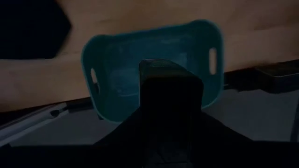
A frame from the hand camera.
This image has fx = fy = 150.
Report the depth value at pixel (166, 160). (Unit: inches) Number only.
3.2
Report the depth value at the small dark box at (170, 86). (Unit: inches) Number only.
2.8
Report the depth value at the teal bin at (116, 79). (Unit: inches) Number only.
8.6
